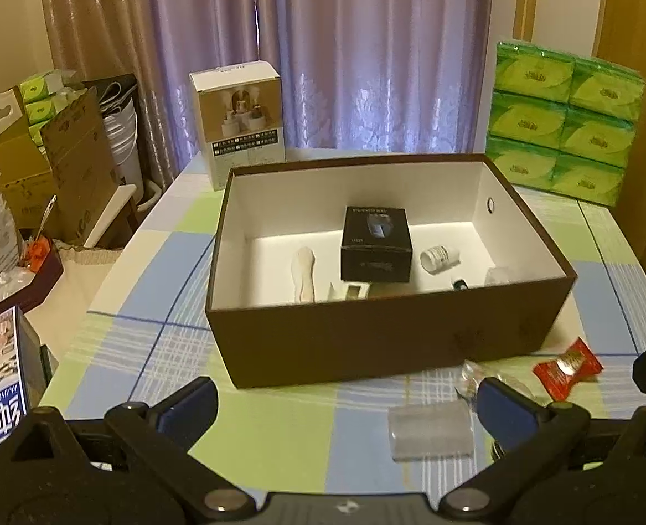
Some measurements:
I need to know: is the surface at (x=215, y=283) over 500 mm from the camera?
No
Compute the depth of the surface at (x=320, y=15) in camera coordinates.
1334 mm
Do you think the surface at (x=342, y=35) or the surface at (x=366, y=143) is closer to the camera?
The surface at (x=342, y=35)
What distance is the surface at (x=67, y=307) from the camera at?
878 mm
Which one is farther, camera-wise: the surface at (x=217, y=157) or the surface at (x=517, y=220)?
The surface at (x=217, y=157)
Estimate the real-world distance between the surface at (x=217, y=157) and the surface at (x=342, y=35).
1026 mm
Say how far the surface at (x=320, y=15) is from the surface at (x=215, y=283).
1345 mm
